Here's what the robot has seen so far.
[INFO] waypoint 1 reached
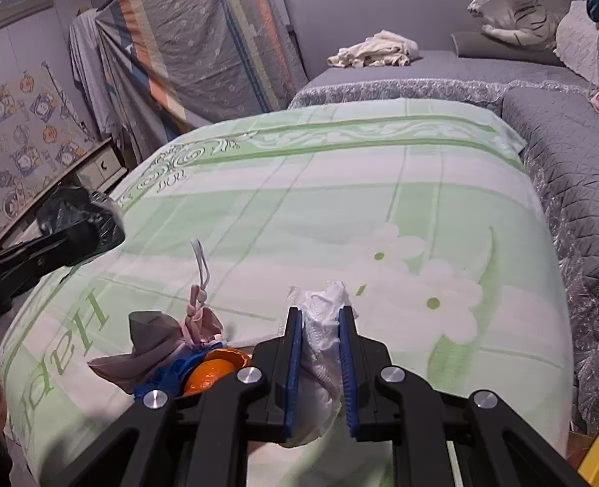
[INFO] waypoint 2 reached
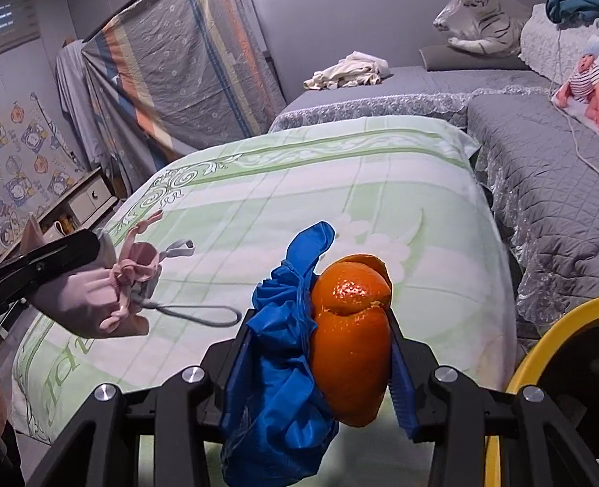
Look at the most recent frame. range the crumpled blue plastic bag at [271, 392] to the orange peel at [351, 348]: 1.2 in
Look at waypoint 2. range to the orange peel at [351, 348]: 3.7 in
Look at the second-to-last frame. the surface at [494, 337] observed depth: 6.2 in
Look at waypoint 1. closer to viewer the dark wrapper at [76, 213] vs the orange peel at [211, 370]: the dark wrapper
